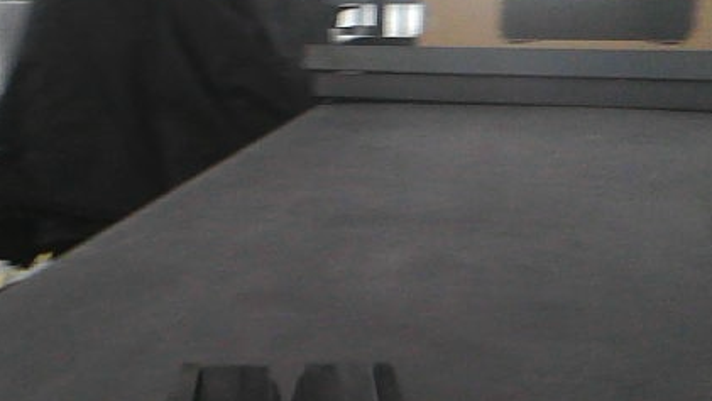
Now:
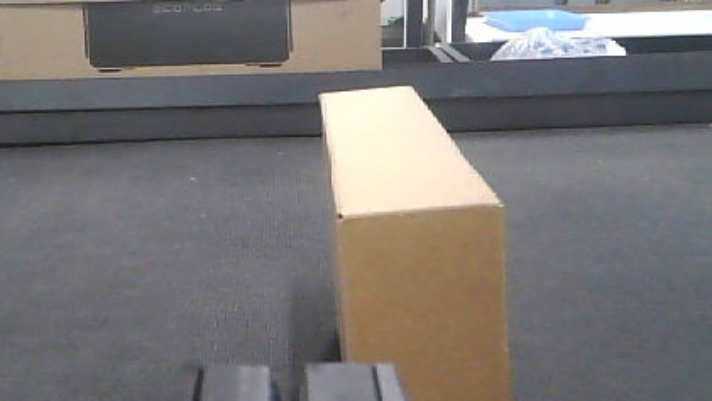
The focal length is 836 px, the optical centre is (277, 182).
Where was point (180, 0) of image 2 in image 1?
out of view
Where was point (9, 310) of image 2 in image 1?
[474, 209]
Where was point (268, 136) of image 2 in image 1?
[661, 108]
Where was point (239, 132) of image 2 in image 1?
[632, 103]
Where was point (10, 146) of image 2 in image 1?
[422, 102]
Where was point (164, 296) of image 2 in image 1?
[599, 214]
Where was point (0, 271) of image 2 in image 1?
[455, 185]
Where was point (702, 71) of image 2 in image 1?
out of view
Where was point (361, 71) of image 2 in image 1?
out of view
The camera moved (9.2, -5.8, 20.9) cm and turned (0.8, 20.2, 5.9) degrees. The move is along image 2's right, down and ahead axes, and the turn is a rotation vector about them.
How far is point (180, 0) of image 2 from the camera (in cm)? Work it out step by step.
Match in image 1: out of view, so can't triangulate
Depth ≈ 101.4 cm
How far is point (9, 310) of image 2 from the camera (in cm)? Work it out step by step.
Match in image 1: (474, 209)
Lens distortion: small
With the camera's turn undone = (474, 209) rotated by (-0.8, -20.2, -5.9) degrees = (178, 215)
Shift in x = 178 - 9 = 169 px
Pixels from centre = 178 - 277 = -99 px
Depth = (focal length * move right - pixels from centre * move ahead) / shift = (836 * 9.2 - (-99) * 20.9) / 169 = (7691.2 - (-2069.1)) / 169 = 9760.3 / 169 = 57.8 cm
